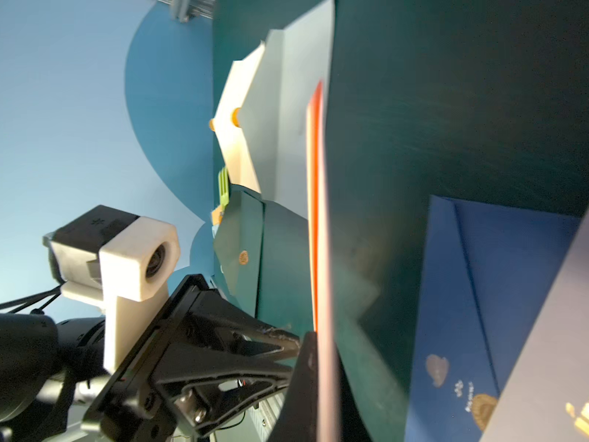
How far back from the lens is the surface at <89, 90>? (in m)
0.600 metres
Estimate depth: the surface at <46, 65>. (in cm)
56.0 centimetres
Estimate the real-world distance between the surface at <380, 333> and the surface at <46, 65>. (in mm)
815 millimetres
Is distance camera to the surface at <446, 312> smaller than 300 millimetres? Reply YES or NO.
YES
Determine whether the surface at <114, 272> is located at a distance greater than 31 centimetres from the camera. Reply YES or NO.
NO
